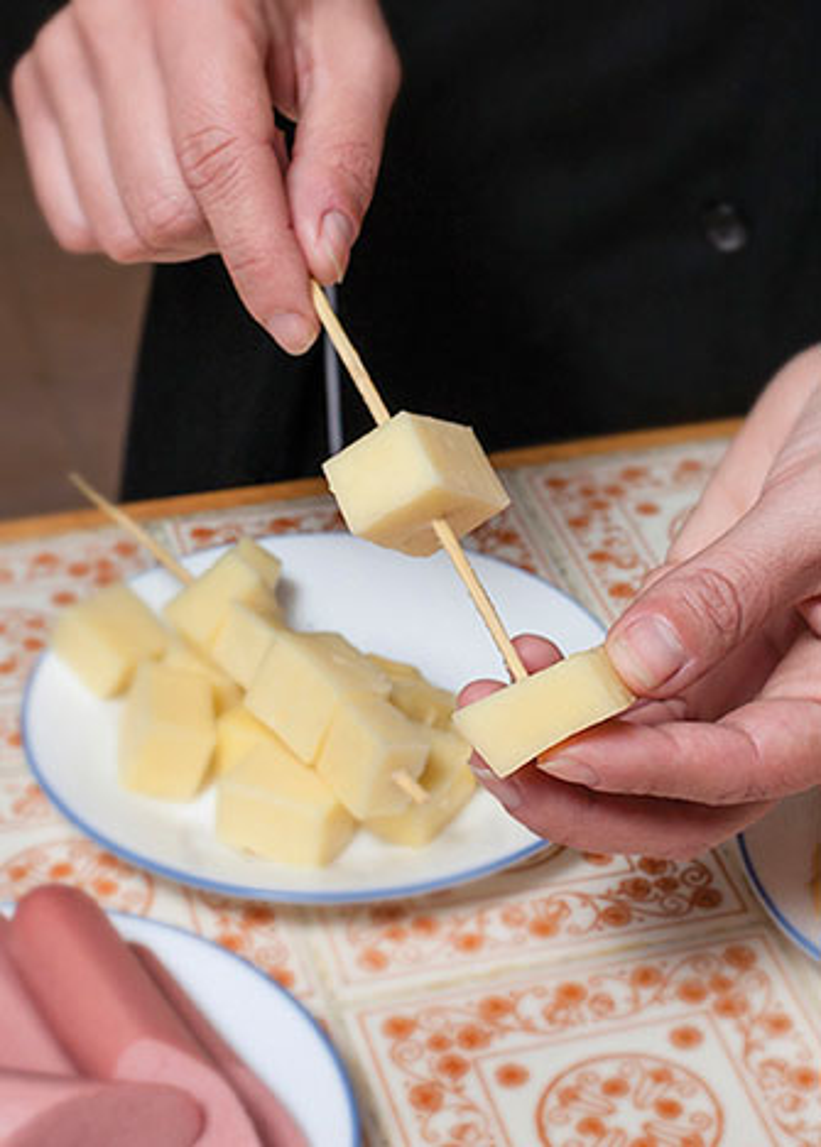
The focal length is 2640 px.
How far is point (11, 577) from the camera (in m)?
0.824
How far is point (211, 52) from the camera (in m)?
0.673
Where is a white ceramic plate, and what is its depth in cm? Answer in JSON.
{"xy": [371, 623], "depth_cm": 79.3}
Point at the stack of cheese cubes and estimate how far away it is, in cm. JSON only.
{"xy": [265, 716], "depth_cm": 71.3}
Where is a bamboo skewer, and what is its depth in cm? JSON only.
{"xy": [439, 525], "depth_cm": 60.3}
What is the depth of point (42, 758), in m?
0.725
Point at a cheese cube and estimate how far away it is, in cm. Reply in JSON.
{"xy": [415, 484], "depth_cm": 59.0}
